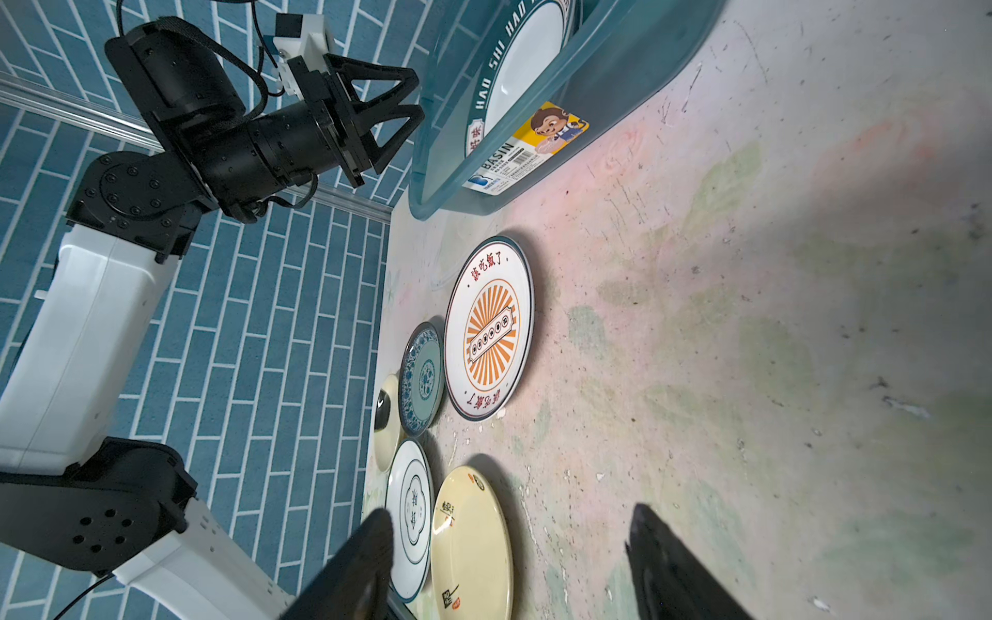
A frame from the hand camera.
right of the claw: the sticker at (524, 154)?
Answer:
yes
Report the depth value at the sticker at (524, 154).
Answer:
29.1 centimetres
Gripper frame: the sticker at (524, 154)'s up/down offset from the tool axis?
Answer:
7.4 centimetres up
